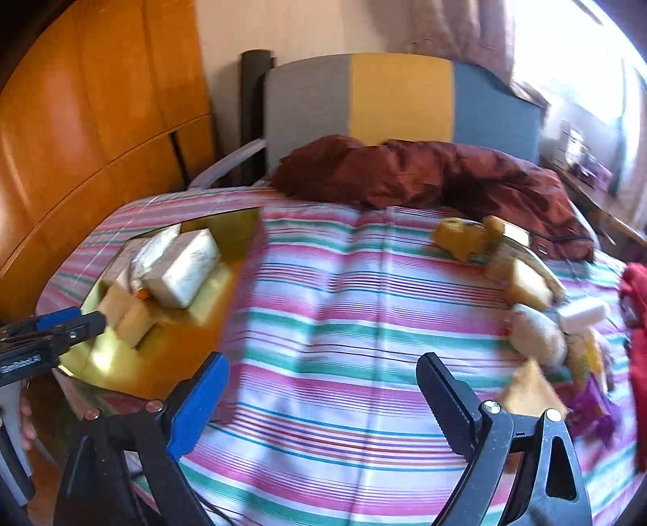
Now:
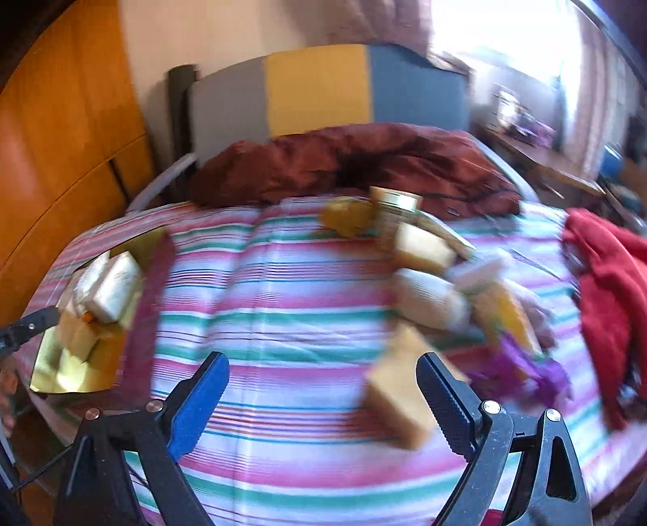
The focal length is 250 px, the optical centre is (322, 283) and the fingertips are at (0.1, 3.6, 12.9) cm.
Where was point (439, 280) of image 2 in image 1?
[546, 318]
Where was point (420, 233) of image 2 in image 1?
[528, 269]
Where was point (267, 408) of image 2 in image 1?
[392, 435]
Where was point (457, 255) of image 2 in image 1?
[553, 296]
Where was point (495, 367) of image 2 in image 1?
[578, 404]
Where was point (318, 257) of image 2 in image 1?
[433, 275]
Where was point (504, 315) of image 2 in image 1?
[590, 358]
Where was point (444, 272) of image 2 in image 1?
[546, 311]
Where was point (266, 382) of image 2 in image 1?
[391, 406]
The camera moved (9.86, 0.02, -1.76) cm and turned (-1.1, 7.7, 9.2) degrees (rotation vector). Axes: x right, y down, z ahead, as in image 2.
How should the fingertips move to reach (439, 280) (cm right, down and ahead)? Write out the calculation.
Same point in image 1: (546, 318)
Lens distortion: too large to triangulate
Estimated depth ≈ 22.6 cm
Right of the camera ≈ 11.5 cm
Down from the camera ≈ -0.4 cm
Offset = (right, down, depth) - fingertips = (11.5, -0.4, 22.6) - (0.1, 3.6, 12.9) = (11.4, -4.0, 9.7) cm
Would the fingertips close on that exact spot? no
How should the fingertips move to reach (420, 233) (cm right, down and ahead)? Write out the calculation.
Same point in image 1: (528, 269)
Lens distortion: too large to triangulate
Estimated depth ≈ 28.0 cm
Right of the camera ≈ 11.9 cm
Down from the camera ≈ -6.1 cm
Offset = (right, down, depth) - fingertips = (11.9, -6.1, 28.0) - (0.1, 3.6, 12.9) = (11.8, -9.7, 15.1) cm
Would the fingertips close on that exact spot? no
